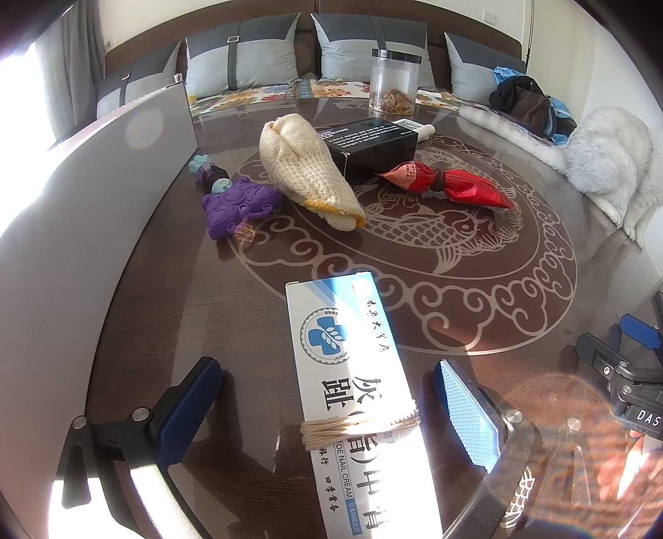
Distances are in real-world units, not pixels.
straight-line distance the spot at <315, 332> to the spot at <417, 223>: 0.12 metres
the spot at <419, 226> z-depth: 0.17 metres
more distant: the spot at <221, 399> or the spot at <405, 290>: The spot at <405, 290>
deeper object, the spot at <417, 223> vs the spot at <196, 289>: The spot at <417, 223>
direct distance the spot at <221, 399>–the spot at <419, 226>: 0.17 metres
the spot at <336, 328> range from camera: 0.10 metres
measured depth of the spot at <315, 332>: 0.10 metres
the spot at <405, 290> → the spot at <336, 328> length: 0.06 metres
